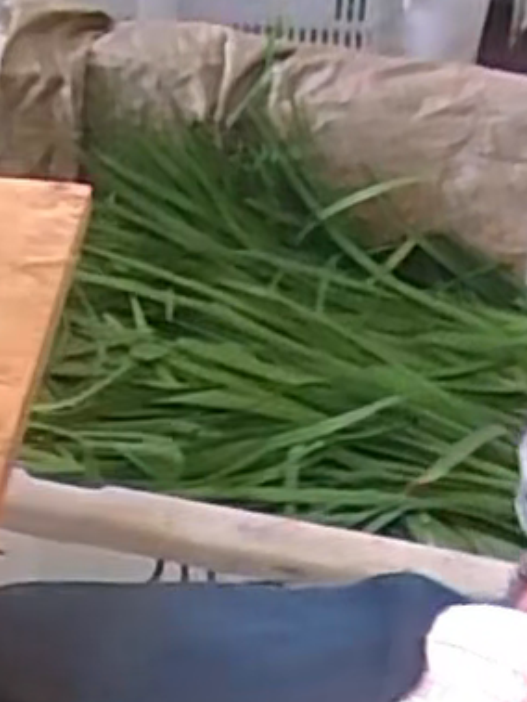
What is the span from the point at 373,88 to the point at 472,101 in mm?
70

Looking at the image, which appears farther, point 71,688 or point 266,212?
point 266,212

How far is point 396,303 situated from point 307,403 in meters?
0.16

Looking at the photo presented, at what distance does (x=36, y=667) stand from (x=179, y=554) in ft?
0.51

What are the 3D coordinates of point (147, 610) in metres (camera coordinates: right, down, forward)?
(-0.041, 0.090, 0.431)

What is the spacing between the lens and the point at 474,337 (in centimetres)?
90.6

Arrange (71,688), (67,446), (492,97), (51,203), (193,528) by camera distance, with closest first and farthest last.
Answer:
(71,688) → (51,203) → (193,528) → (67,446) → (492,97)

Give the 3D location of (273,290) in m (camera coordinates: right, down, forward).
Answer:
(0.007, -0.045, 0.915)

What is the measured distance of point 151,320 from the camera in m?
0.86

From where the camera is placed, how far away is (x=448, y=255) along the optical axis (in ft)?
3.08

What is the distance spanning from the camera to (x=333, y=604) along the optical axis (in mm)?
445

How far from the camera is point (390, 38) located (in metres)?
1.19

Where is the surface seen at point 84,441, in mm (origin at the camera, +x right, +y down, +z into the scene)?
(-110, 55, 753)

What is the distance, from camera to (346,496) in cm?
71.1

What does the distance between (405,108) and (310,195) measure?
0.313 ft

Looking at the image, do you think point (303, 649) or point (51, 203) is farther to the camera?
point (51, 203)

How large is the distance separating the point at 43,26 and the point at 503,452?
458 mm

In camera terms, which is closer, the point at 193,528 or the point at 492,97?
the point at 193,528

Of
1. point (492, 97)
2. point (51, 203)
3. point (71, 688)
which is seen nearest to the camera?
point (71, 688)

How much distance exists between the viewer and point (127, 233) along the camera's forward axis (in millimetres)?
968

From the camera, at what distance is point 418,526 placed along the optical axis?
713 millimetres

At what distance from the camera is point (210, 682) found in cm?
40.6

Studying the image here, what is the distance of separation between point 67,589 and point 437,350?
510mm
